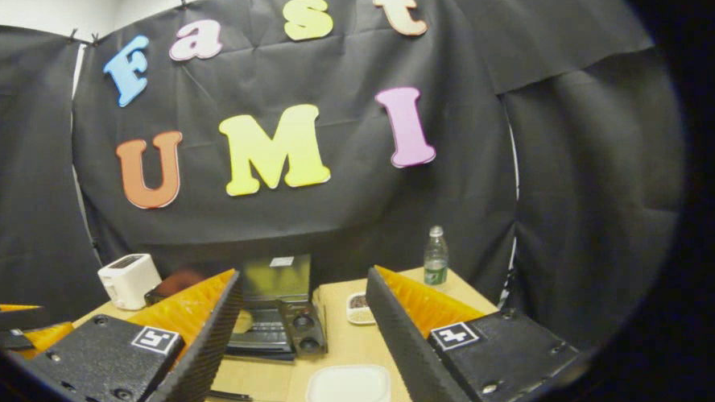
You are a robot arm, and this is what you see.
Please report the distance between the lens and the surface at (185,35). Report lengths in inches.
Maybe 27.3 inches.
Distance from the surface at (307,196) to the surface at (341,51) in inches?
roughly 25.1 inches
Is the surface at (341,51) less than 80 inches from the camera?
yes
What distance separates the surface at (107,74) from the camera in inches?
Maybe 24.0 inches.
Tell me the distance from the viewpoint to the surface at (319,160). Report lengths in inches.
About 33.3 inches from the camera.
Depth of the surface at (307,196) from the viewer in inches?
About 33.2 inches from the camera.
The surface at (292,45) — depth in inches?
It's 31.7 inches away.
